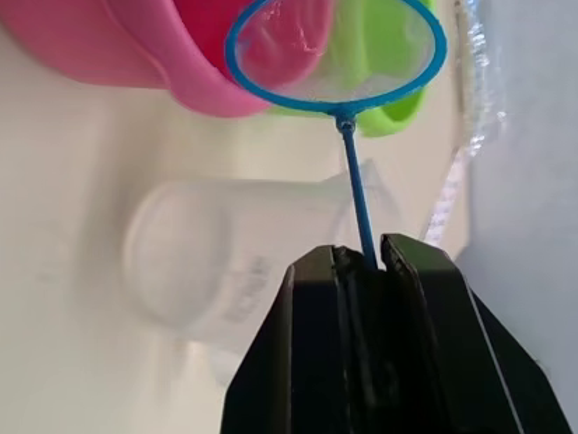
[request] Quick one: the surface at (x=319, y=20) or the surface at (x=426, y=219), which is farther out from the camera?
[reply] surface at (x=426, y=219)
[request] How far apart, point to point, are the surface at (x=254, y=139) and the surface at (x=423, y=31), in centimetres? Number only.
[reply] 16.6
[request] What's the length of the vector from the surface at (x=139, y=35) to the surface at (x=426, y=219), in centimetres? Number only.
[reply] 50.9
[request] Using depth, how far is the surface at (x=319, y=20) from the surface at (x=277, y=45), in centimetres? Number only.
[reply] 2.0
[request] Find the depth of the surface at (x=254, y=139). (Unit: centimetres) Number only.
[reply] 34.2
[request] Along the viewing direction, how far away is the surface at (x=139, y=35), in centimetres? Number only.
[reply] 16.9
[request] I'd like to know which is nearer the camera: the surface at (x=423, y=31) or the surface at (x=174, y=16).
[reply] surface at (x=174, y=16)
[request] i need the depth for the surface at (x=277, y=45)
(Unit: centimetres) Number only.
[reply] 18.8
